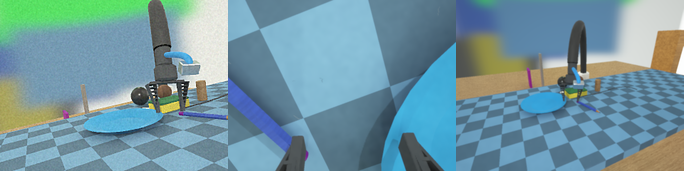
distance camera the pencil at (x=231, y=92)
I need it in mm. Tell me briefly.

Roughly 101 mm from the viewpoint.

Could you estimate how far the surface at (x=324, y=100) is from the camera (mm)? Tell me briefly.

About 121 mm from the camera.

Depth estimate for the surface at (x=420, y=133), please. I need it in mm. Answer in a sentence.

That's 129 mm.

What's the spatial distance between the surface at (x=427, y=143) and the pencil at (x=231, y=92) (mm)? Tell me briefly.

Approximately 131 mm.

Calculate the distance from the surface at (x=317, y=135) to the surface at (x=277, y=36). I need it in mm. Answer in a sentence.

The distance is about 69 mm.

